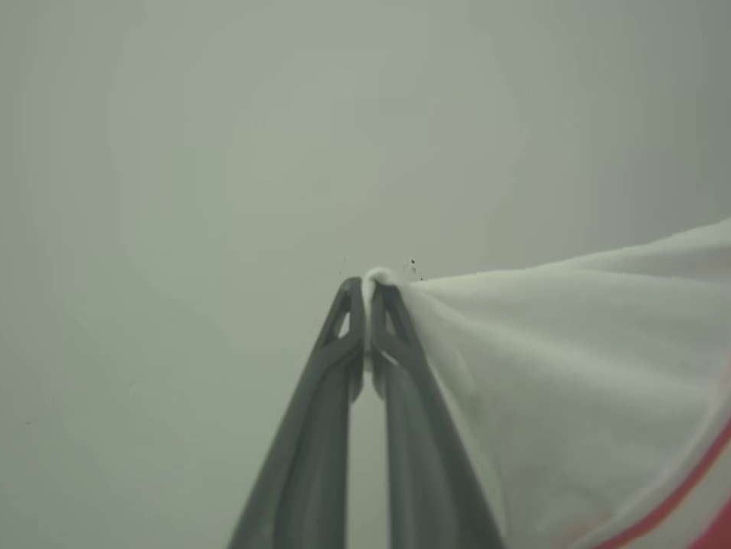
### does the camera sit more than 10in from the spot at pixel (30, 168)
yes

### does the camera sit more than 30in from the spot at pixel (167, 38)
no

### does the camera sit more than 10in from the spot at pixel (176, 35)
yes

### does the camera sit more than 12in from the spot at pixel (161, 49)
yes

